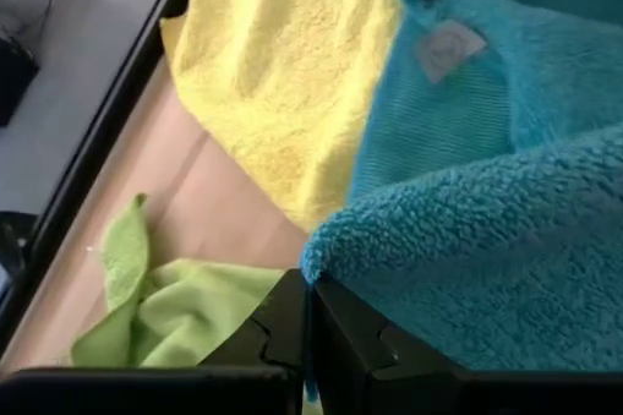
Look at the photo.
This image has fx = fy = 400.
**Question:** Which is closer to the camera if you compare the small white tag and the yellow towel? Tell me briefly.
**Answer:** It looks like the small white tag is nearer.

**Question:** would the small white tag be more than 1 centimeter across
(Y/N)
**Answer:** Y

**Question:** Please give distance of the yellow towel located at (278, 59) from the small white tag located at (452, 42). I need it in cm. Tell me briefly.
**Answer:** Just about 13.3 centimeters.

